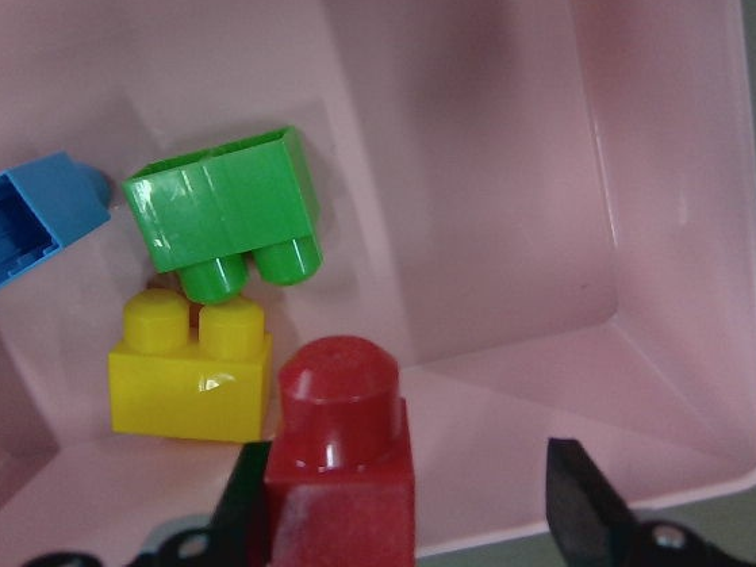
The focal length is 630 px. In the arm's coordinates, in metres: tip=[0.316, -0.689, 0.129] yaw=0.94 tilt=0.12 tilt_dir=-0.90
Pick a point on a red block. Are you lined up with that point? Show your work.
Red block: pixel (338, 458)
Where the gripper would land: (408, 468)
Error right in the image ≈ -0.017 m
Error up in the image ≈ 0.013 m
Image right, in the arm's axes = (cos(yaw), sin(yaw)) = (cos(0.94), sin(0.94)) = (0.590, 0.808)
Image up, in the arm's axes = (-sin(yaw), cos(yaw)) = (-0.808, 0.590)
Move = error right × image right + error up × image up = -0.017 × (0.590, 0.808) + 0.013 × (-0.808, 0.590) = (-0.021, -0.006) m
Target = tip + move = (0.316, -0.689) + (-0.021, -0.006) = (0.295, -0.695) m
Distance to move = √((-0.021)² + (-0.006)²) = 0.022 m
Lined up (within 0.02 m)? 0.022 ≥ 0.02, so no
